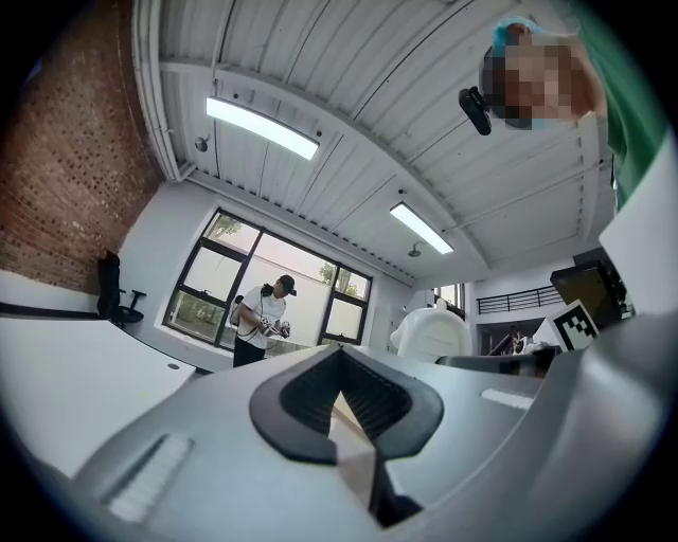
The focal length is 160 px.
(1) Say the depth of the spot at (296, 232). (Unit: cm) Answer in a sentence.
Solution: From the viewpoint of this photo, the spot at (296, 232) is 275.2 cm away.
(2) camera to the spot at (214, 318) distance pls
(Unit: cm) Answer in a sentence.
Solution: The distance between the lens and the spot at (214, 318) is 210.2 cm.
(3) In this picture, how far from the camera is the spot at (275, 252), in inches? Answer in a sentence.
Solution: The camera sees the spot at (275, 252) at a depth of 110.2 in.
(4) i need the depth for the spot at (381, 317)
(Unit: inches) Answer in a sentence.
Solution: Relative to the camera, the spot at (381, 317) sits at a depth of 113.0 in.
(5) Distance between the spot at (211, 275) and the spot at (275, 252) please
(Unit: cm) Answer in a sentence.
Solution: A straight line from the spot at (211, 275) to the spot at (275, 252) would be 117.0 cm long.
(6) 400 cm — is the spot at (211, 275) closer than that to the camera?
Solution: Yep
